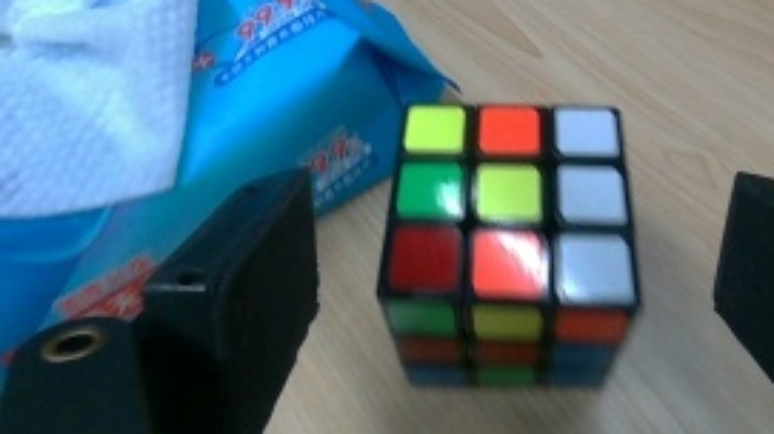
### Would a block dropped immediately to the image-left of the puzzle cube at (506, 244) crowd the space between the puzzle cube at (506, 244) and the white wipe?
yes

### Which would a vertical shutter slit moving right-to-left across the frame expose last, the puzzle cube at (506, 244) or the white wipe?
the white wipe

